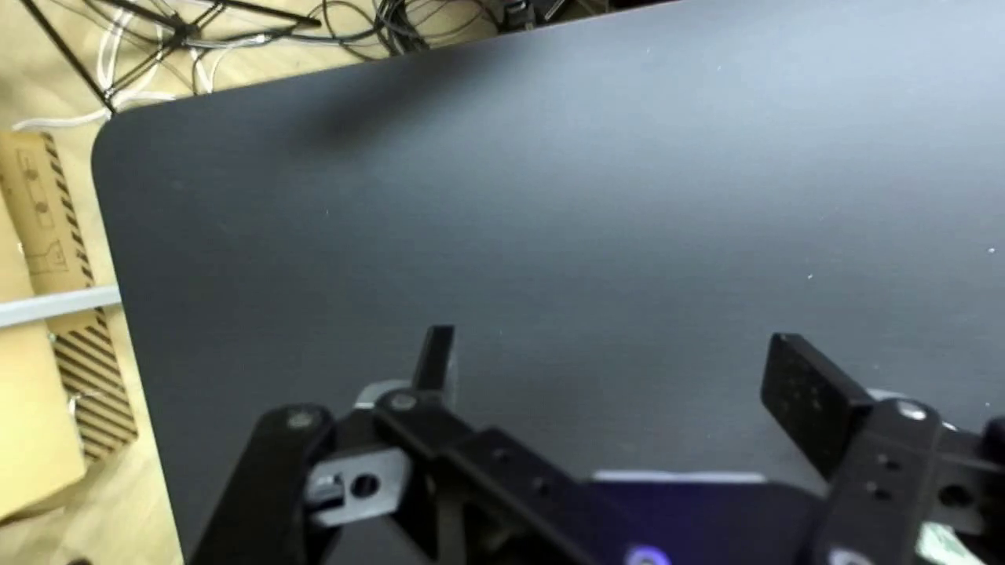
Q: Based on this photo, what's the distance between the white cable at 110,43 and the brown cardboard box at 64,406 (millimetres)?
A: 900 millimetres
